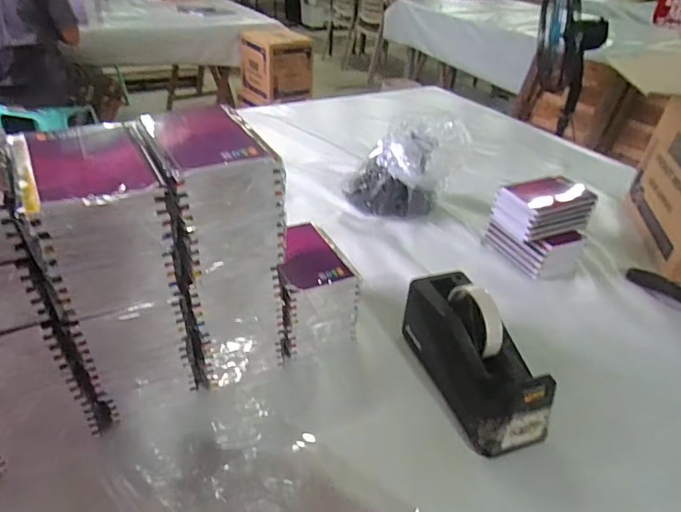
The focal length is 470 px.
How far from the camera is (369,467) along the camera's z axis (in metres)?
0.480

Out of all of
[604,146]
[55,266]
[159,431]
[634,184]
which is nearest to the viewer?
[55,266]

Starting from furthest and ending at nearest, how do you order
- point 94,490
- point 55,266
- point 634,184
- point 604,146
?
point 604,146 > point 634,184 > point 94,490 > point 55,266

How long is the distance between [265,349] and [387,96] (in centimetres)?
119.4

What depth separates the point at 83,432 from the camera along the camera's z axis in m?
0.468

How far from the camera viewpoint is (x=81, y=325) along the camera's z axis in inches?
15.34

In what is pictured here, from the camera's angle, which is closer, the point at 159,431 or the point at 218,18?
the point at 159,431

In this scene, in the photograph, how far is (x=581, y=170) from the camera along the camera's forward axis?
1.104 m

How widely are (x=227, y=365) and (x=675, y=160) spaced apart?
780 millimetres

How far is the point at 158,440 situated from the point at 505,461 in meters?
0.359

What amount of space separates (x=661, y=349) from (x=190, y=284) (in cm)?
61.0

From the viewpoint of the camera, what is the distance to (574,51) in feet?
5.875

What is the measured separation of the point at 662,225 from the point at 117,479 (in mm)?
863

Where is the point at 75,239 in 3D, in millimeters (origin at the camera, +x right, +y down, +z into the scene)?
(-188, -12, 338)

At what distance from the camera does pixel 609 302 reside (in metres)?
0.713

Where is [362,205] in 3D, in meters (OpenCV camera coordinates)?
(0.040, -0.090, 0.857)

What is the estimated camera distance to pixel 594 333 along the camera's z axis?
66.7cm

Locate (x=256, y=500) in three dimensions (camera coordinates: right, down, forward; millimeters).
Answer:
(-79, 229, 445)

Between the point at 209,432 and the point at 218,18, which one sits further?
the point at 218,18

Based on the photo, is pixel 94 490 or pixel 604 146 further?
pixel 604 146

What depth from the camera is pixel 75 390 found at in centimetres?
43.8

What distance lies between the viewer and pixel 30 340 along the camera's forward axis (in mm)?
380

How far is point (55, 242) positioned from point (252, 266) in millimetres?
171
